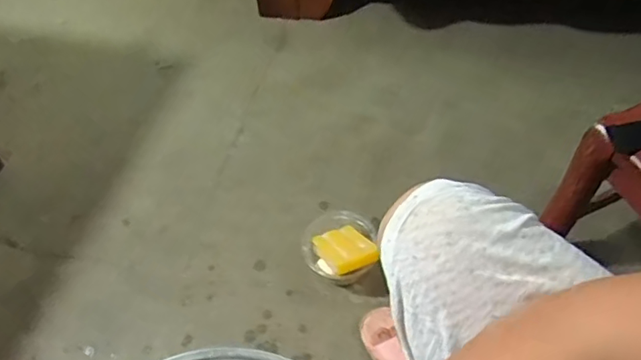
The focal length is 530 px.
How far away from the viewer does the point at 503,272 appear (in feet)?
1.216

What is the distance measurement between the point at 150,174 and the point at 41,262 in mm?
251

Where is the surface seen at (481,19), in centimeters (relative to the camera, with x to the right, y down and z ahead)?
(35.7, -35.9, 119.8)

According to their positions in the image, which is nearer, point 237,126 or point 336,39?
point 237,126

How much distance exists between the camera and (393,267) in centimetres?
40.1

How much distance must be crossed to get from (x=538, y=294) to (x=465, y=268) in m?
0.051

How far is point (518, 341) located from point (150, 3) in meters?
1.401

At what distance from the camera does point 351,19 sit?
1.197 m

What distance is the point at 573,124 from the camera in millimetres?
1062

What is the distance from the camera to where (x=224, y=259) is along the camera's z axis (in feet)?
2.899

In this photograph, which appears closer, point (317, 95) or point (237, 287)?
point (237, 287)

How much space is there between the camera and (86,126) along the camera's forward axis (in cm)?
105.6

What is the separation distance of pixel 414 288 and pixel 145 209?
67.6cm

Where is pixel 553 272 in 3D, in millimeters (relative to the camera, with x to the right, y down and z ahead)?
(161, 64, 376)

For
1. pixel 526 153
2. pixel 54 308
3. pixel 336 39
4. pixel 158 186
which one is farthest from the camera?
pixel 336 39

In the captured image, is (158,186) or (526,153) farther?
(526,153)

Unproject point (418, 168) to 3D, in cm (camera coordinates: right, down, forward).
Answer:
(19.3, -2.2, 105.7)

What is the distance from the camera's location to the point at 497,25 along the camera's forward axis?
1206mm

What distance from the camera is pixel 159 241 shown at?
0.896 metres

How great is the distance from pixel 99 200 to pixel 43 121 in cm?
21.5

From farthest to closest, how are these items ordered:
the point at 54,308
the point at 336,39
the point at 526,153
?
the point at 336,39 > the point at 526,153 > the point at 54,308

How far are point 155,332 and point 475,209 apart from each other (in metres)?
0.595

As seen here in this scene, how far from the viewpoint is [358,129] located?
1.057m
